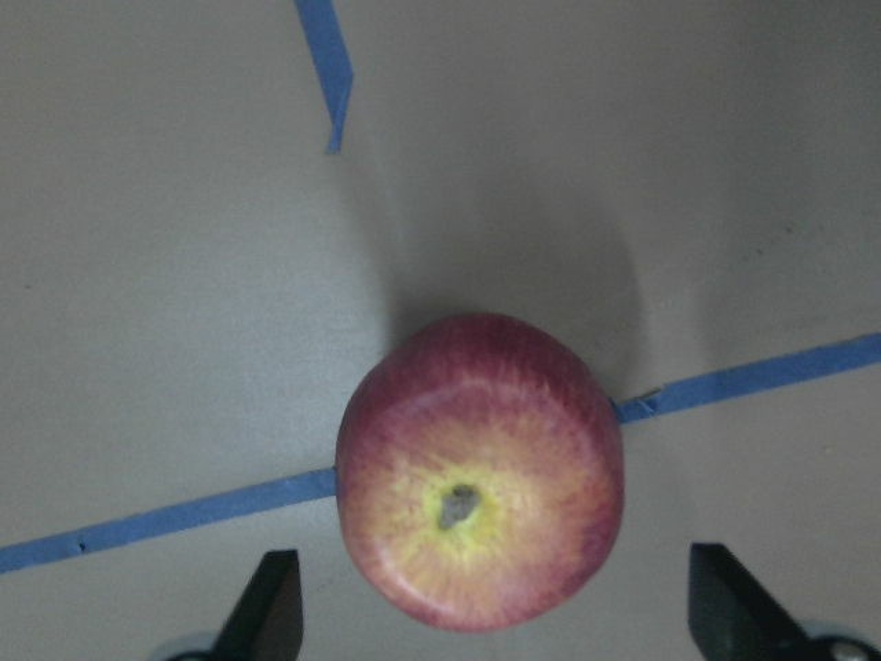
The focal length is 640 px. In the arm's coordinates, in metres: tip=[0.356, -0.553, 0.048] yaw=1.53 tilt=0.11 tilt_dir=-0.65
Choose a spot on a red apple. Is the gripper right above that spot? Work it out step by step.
Red apple: pixel (482, 464)
Where the gripper would land: (490, 561)
Error right in the picture ≈ -0.002 m
Error up in the picture ≈ 0.031 m
Picture right, in the arm's axes = (cos(yaw), sin(yaw)) = (cos(1.53), sin(1.53)) = (0.041, 0.999)
Picture up, in the arm's axes = (-sin(yaw), cos(yaw)) = (-0.999, 0.041)
Move = error right × picture right + error up × picture up = -0.002 × (0.041, 0.999) + 0.031 × (-0.999, 0.041) = (-0.031, -0.001) m
Target = tip + move = (0.356, -0.553) + (-0.031, -0.001) = (0.325, -0.554) m
Distance to move = √((-0.031)² + (-0.001)²) = 0.031 m
Lined up (within 0.02 m)? 0.031 ≥ 0.02, so no
